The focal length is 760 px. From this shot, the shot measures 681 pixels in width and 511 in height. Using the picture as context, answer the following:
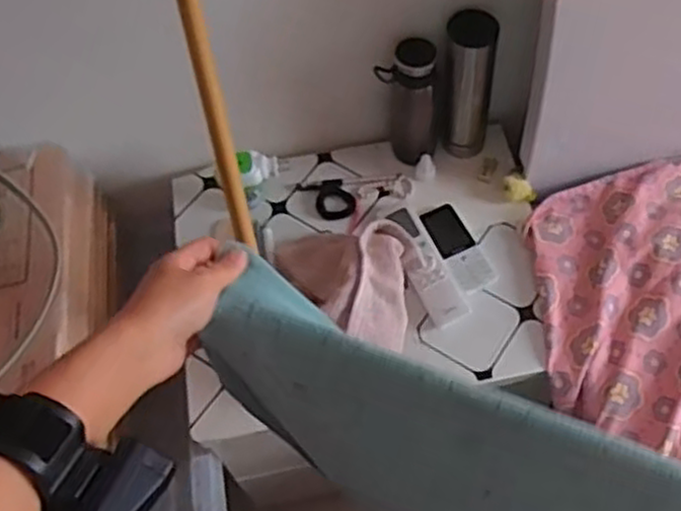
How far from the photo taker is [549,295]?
0.93 meters

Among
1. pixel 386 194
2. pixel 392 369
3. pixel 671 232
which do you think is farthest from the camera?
pixel 386 194

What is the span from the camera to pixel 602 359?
0.90m

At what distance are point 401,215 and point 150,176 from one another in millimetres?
365

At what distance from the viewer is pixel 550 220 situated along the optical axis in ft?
3.26

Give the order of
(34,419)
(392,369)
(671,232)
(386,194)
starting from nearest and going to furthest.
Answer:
1. (34,419)
2. (392,369)
3. (671,232)
4. (386,194)

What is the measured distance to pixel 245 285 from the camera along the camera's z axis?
522 mm

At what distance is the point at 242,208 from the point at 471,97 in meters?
0.37

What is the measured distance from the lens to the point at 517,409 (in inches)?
16.91

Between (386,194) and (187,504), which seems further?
(386,194)

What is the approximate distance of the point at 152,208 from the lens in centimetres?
112.4

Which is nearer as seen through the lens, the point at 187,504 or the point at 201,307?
the point at 201,307

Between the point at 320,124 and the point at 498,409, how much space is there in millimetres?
677

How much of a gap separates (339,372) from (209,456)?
0.56 meters

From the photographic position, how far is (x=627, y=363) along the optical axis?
0.89 m

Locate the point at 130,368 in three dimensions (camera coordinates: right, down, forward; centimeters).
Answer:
(-11.5, 6.3, 43.6)

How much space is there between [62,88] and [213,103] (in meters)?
0.37

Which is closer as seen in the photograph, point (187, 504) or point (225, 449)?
point (187, 504)

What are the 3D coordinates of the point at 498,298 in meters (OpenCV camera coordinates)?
(0.202, 0.055, 0.951)

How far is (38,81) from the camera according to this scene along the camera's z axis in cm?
97.1

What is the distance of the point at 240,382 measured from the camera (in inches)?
20.40

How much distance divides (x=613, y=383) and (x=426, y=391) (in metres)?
0.52

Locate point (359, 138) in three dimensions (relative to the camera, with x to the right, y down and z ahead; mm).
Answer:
(28, -166, 1077)
